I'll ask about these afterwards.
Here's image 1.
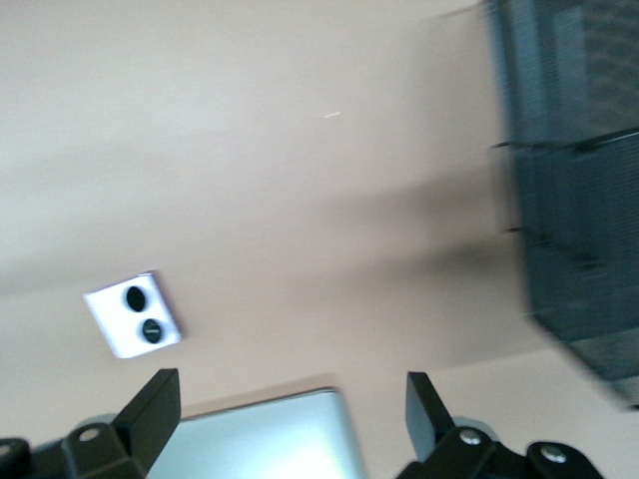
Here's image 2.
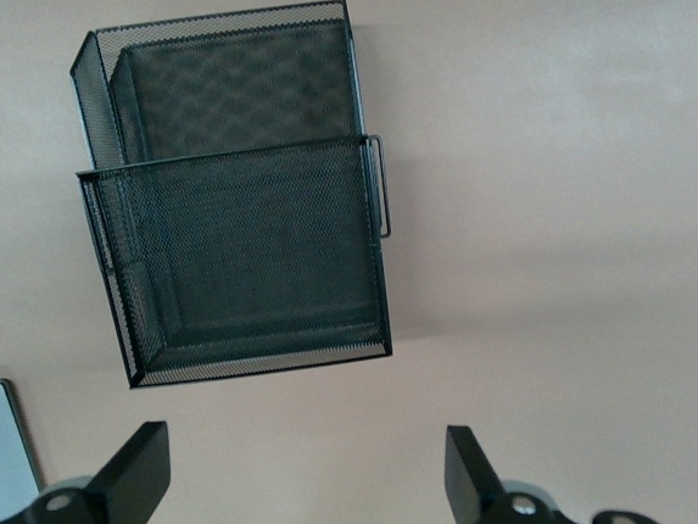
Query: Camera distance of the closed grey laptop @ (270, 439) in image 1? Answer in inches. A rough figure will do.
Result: 18 inches
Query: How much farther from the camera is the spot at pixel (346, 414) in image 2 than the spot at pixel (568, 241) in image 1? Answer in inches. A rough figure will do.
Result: 12 inches
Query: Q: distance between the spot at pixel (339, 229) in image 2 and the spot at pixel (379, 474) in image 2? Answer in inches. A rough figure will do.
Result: 14 inches
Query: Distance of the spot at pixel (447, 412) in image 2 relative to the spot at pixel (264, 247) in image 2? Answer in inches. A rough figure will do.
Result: 13 inches
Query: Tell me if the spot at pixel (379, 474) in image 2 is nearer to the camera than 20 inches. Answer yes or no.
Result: no
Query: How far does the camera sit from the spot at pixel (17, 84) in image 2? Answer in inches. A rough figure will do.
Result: 20 inches
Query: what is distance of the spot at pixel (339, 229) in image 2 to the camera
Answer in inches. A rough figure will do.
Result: 20 inches
